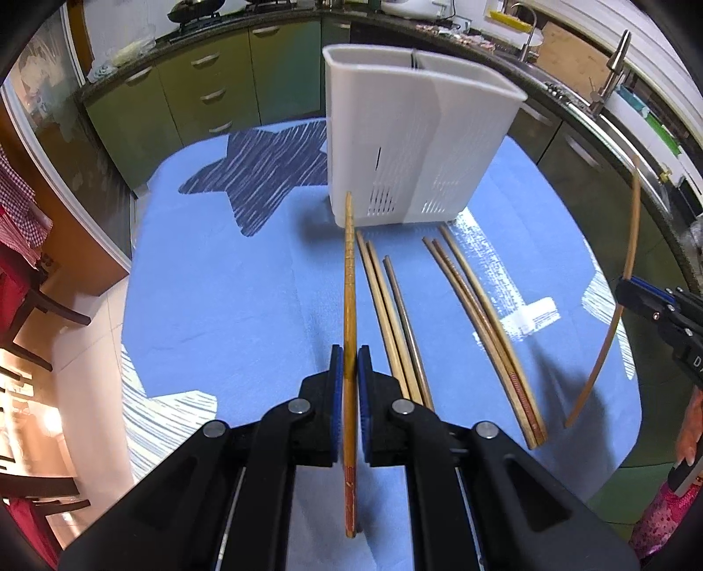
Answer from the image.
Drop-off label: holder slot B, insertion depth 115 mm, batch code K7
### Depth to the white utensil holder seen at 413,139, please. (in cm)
16.4 cm

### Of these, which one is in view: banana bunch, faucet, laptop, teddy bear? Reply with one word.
Faucet

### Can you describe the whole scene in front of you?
You are looking down at a table with a blue cover, where several thin wooden sticks lie near a tall white container. Your black gripper is over the table with a stick between its jaws, and another gripper on the right also has a stick. Behind the table are green kitchen cabinets with a dark countertop.

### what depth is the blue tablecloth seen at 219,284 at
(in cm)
22.2 cm

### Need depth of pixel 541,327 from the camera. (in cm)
22.0 cm

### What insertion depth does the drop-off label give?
The label gives an insertion depth of 115 mm.

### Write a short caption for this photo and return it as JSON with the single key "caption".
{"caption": "A black gripper over a blue-covered table with wooden sticks and a white container in a kitchen"}

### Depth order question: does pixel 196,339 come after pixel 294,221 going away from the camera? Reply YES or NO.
NO

